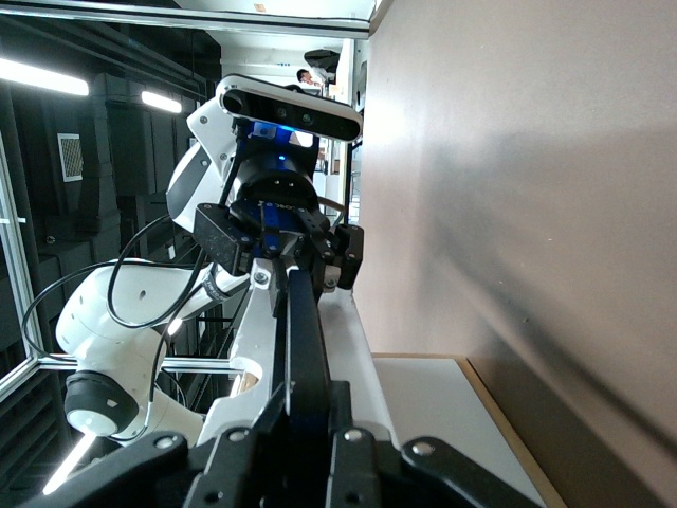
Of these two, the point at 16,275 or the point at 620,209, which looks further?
the point at 16,275

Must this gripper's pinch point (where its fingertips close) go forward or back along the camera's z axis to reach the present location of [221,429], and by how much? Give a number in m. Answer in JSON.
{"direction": "back", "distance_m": 0.029}

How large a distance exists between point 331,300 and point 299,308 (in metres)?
0.095

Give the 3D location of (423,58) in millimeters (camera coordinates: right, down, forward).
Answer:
(121, -291, 600)

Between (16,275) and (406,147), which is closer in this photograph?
(406,147)

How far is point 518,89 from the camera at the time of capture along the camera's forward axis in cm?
31.3

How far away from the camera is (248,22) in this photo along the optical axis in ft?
3.885

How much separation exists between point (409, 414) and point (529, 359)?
0.104 metres

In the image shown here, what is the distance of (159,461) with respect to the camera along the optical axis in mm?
104

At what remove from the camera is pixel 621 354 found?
20.0 cm

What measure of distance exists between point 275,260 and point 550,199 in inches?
7.19

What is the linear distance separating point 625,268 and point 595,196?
46 mm

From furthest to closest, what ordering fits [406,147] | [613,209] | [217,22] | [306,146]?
1. [217,22]
2. [406,147]
3. [306,146]
4. [613,209]

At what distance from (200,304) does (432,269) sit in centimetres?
29.2

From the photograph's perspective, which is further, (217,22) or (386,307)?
(217,22)

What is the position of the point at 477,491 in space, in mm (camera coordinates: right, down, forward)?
(32, 55, 94)

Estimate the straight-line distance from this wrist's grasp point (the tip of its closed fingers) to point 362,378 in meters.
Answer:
0.042

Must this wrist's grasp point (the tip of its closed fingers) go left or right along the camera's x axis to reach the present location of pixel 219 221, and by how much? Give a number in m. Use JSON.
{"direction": "left", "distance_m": 0.073}

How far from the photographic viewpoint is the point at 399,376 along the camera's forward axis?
38.1 centimetres

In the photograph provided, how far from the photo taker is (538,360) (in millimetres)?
276

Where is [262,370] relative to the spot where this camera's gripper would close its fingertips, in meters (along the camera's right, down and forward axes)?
(-0.028, -0.002, 0.040)

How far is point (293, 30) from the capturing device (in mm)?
1202

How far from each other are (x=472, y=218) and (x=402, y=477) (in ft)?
1.079

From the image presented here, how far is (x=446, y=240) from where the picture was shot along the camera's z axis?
478 mm

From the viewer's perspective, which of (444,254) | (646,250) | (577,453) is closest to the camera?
(646,250)

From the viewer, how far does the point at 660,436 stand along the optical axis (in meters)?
0.178

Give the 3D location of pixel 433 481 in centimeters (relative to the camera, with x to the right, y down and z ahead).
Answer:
(2.3, 5.6, 10.0)
